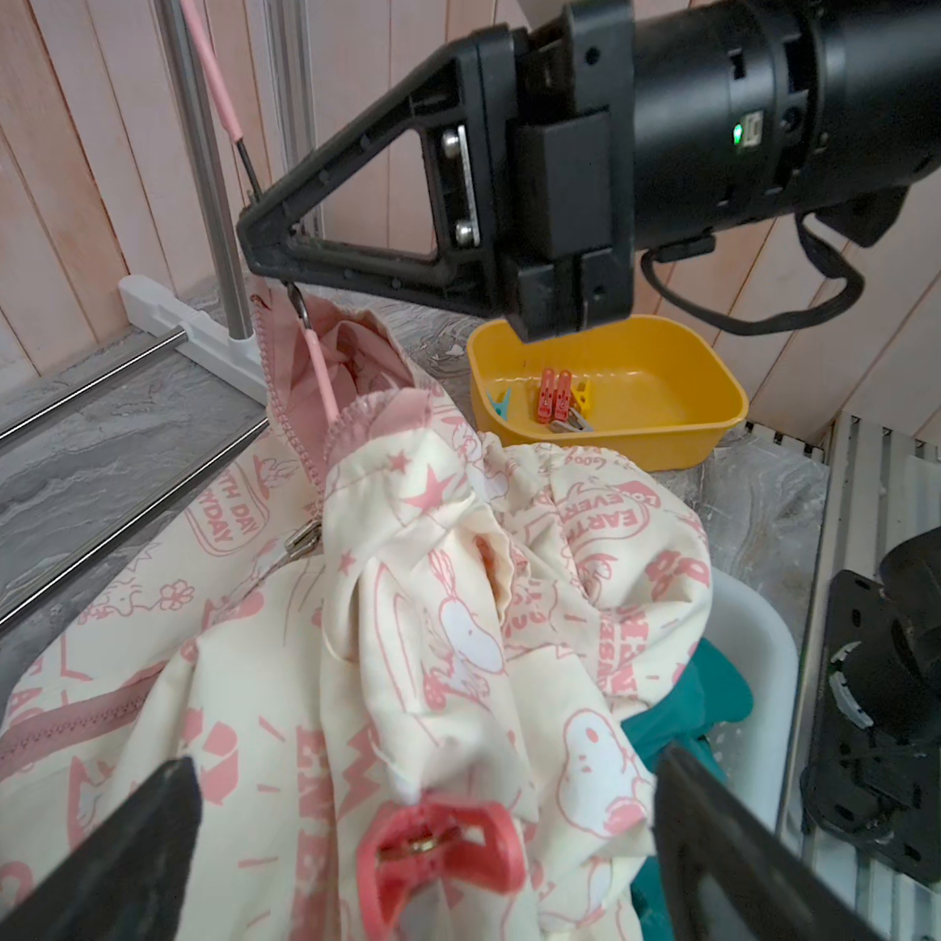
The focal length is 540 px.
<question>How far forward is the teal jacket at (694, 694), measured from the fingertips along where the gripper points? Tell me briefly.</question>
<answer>11.7 cm along the approach axis.</answer>
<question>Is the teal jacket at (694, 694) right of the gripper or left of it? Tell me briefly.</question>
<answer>Right!</answer>
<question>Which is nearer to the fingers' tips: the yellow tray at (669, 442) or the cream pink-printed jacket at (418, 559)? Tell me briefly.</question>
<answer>The cream pink-printed jacket is the closer one.</answer>
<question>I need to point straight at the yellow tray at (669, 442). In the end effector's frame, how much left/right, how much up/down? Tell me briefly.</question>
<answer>You'd move 21.2 cm right and 10.7 cm down.</answer>
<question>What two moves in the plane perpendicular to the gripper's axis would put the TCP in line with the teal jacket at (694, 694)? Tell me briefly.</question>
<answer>Move 12.5 cm right and 11.3 cm down.</answer>
